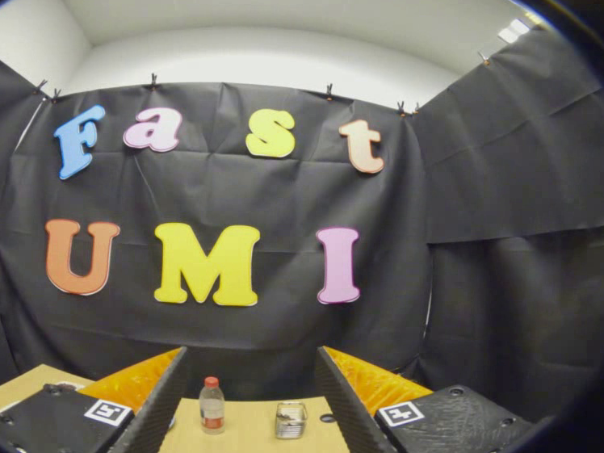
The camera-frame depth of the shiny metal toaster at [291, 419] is 459 millimetres.
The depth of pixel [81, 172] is 712 millimetres.
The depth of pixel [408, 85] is 1230 millimetres.
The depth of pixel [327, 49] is 1151 millimetres.
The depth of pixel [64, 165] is 682 millimetres.
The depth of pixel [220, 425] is 432 millimetres.
